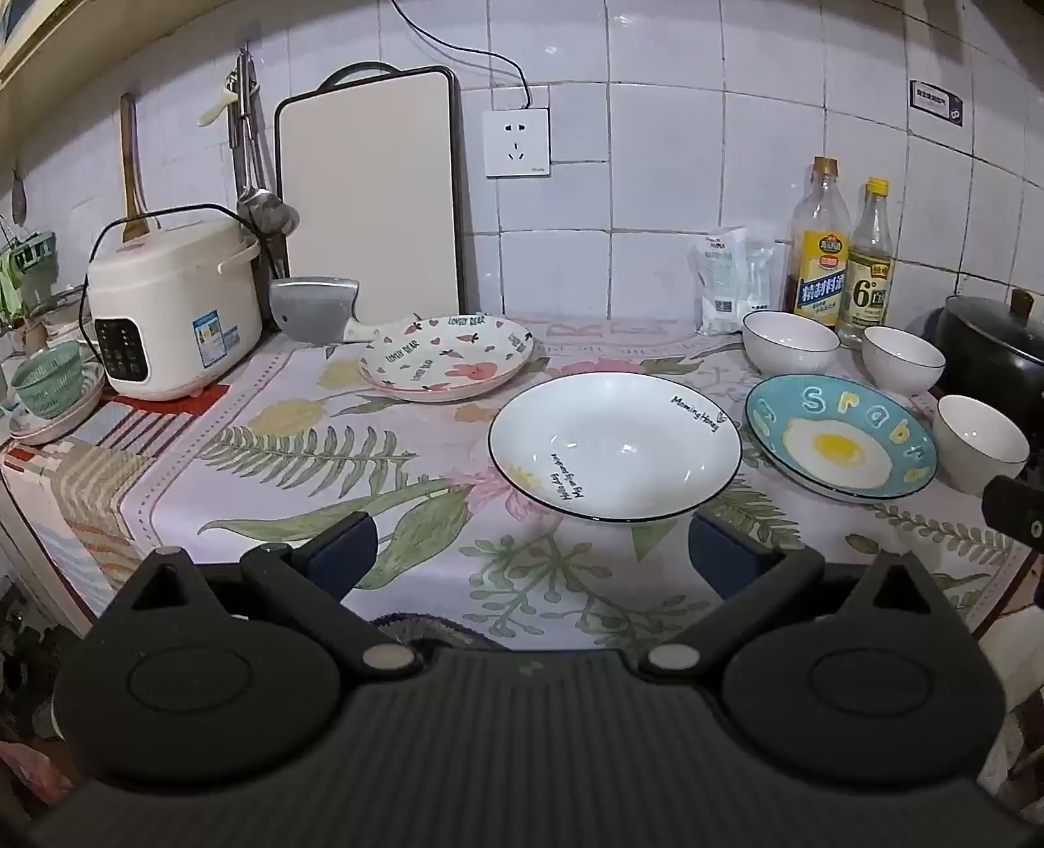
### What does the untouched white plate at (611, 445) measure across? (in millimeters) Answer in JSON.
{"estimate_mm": 200}

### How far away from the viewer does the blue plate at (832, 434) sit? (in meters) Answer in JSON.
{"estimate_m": 0.404}

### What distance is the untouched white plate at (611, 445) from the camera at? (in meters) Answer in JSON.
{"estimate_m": 0.417}

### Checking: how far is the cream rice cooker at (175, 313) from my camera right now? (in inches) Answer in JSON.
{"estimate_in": 18.9}

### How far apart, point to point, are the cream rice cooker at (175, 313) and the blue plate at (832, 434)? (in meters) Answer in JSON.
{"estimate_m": 0.745}

